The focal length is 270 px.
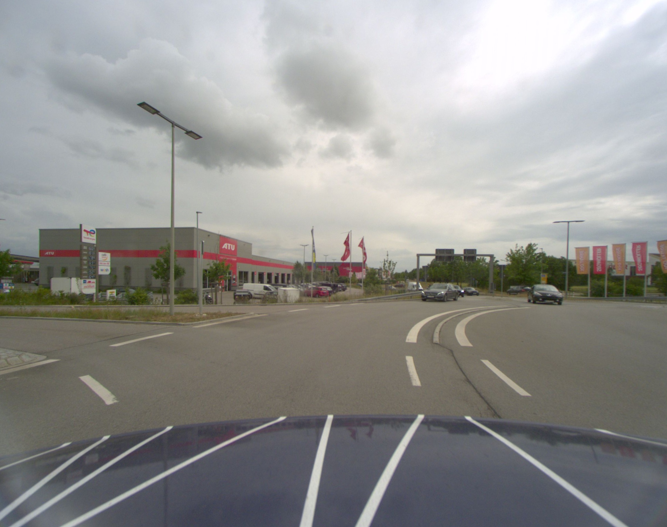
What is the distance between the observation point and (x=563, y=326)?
9.91 m

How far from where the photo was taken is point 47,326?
9983 mm

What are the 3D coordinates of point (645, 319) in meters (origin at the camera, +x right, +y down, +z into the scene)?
(14.19, 2.58, 12.21)

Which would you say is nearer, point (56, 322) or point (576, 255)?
point (56, 322)

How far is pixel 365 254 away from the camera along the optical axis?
108 ft

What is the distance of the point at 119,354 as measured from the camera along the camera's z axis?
5.87 meters

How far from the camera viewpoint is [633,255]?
34954 millimetres

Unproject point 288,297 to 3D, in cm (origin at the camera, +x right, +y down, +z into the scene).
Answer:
(-354, 265, 2053)

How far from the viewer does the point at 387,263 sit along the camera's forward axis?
2779 centimetres

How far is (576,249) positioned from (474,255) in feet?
46.8

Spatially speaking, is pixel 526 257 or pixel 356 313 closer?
pixel 356 313

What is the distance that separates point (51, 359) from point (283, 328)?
5534 millimetres

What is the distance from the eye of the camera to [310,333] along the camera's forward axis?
8170 mm

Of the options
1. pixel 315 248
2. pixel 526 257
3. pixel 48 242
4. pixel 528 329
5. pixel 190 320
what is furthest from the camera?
pixel 526 257

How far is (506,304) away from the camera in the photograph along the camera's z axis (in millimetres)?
20812

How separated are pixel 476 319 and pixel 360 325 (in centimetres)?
539

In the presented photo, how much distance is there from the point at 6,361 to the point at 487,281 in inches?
3096

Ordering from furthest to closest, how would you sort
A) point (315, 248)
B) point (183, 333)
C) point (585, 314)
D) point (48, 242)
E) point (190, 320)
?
point (48, 242)
point (315, 248)
point (585, 314)
point (190, 320)
point (183, 333)

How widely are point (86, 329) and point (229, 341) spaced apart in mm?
6527

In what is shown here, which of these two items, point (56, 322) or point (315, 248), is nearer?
point (56, 322)

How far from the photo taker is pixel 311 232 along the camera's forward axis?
2770 cm

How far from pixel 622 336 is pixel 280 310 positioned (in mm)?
13590

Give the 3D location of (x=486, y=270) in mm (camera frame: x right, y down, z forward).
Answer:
(39128, 1856, 68961)
